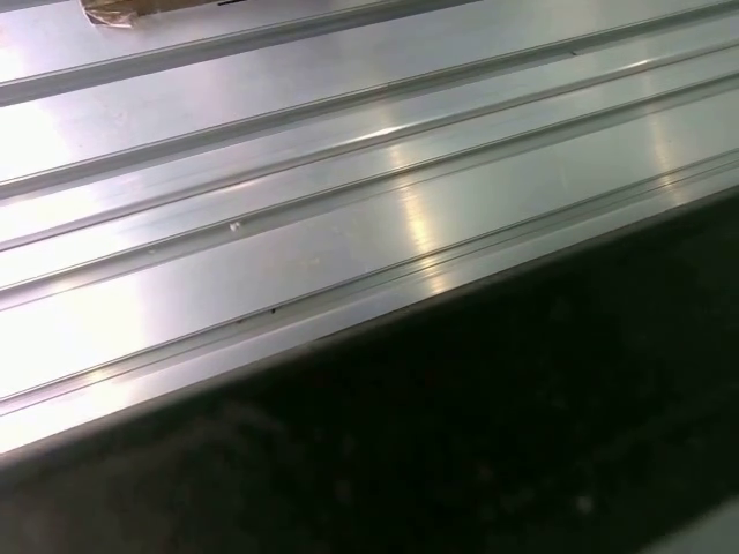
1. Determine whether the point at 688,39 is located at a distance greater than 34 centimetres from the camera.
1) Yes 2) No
2
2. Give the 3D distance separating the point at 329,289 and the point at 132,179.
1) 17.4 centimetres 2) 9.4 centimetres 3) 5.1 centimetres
2
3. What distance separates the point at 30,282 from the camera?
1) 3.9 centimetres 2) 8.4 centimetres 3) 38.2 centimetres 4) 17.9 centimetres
4
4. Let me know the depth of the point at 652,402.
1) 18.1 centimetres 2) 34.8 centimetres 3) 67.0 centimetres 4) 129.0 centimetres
1
